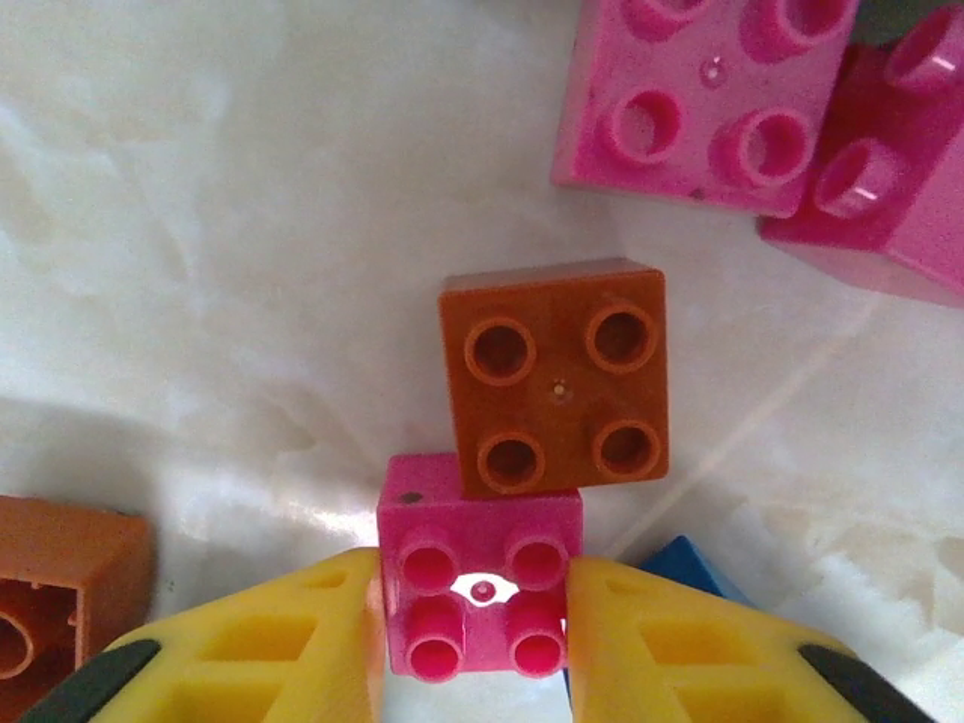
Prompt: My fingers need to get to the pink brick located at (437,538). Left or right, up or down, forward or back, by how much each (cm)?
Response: Left 0.6 cm; up 1.1 cm; back 0.2 cm

